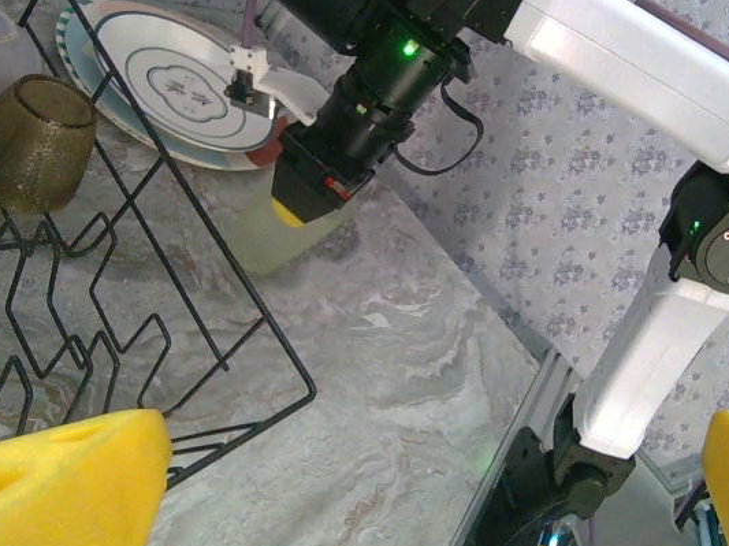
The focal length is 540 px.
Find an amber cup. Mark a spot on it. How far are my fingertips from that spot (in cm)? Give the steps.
Where the fingertips would meet: pixel (435, 440), depth ≈ 9.3 cm
Amber cup: pixel (32, 143), depth ≈ 34.9 cm
Ahead = object depth - fingertip depth = 34.9 - 9.3 = 25.6 cm
Right of the fingertips ≈ -26.1 cm
Down from the fingertips ≈ -9.8 cm
Straight-line distance = √(ahead² + right² + down²) = √(25.6² + (-26.1)² + (-9.8)²) = 37.8 cm
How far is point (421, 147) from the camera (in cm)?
86.6
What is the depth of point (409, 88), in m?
0.360
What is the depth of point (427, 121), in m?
0.856
